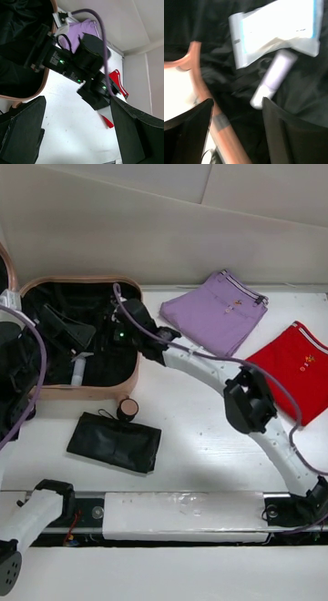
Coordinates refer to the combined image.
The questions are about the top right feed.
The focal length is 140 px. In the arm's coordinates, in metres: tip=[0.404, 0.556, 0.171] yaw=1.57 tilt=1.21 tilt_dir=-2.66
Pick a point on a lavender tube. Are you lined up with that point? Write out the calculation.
Lavender tube: at (274, 78)
Spot straight below the gripper: (294, 98)
Offset right in the picture: about -0.031 m
Offset up in the picture: about 0.036 m
Picture right, in the arm's axes = (cos(yaw), sin(yaw)) = (cos(1.57), sin(1.57)) = (0.001, 1.000)
Picture up, in the arm's axes = (-sin(yaw), cos(yaw)) = (-1.000, 0.001)
Move = offset right * picture right + offset up * picture up = -0.031 * (0.001, 1.000) + 0.036 * (-1.000, 0.001) = (-0.036, -0.031) m
Goal = tip + move = (0.404, 0.556) + (-0.036, -0.031) = (0.368, 0.525) m
Length of the move = sqrt((-0.036)^2 + (-0.031)^2) = 0.048 m
Lined up (within 0.02 m)? 0.048 >= 0.02, so no
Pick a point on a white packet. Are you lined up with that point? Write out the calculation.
White packet: at (275, 27)
Spot straight below the gripper: (294, 98)
Offset right in the picture: about -0.006 m
Offset up in the picture: about 0.113 m
Picture right, in the arm's axes = (cos(yaw), sin(yaw)) = (cos(1.57), sin(1.57)) = (0.001, 1.000)
Picture up, in the arm's axes = (-sin(yaw), cos(yaw)) = (-1.000, 0.001)
Move = offset right * picture right + offset up * picture up = -0.006 * (0.001, 1.000) + 0.113 * (-1.000, 0.001) = (-0.113, -0.006) m
Goal = tip + move = (0.404, 0.556) + (-0.113, -0.006) = (0.291, 0.550) m
Length of the move = sqrt((-0.113)^2 + (-0.006)^2) = 0.113 m
Lined up (within 0.02 m)? 0.113 >= 0.02, so no
